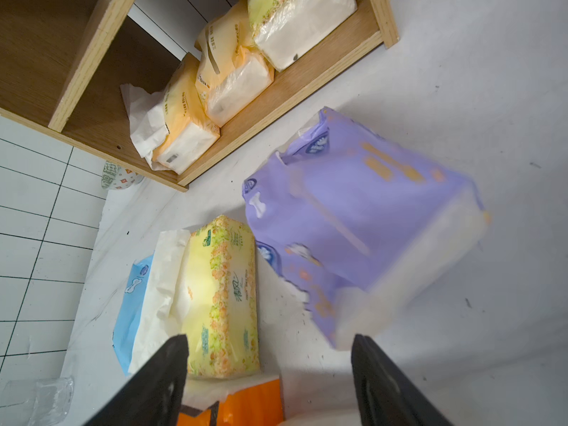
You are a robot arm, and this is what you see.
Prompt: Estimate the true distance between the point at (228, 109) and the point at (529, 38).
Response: Best guess: 25.6 centimeters.

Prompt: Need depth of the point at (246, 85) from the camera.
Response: The depth is 26.2 centimeters.

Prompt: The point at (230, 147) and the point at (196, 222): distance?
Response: 11.2 centimeters or so.

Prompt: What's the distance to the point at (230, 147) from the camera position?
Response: I'd say 30.7 centimeters.

